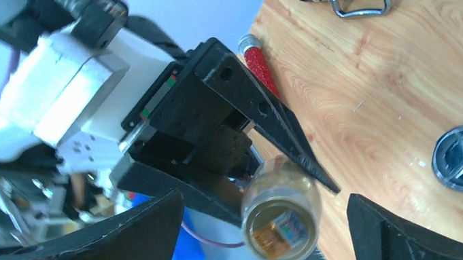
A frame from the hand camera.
What's the fingertip-to-target distance if the target is the container at (281, 207)?
Answer: 0.011 m.
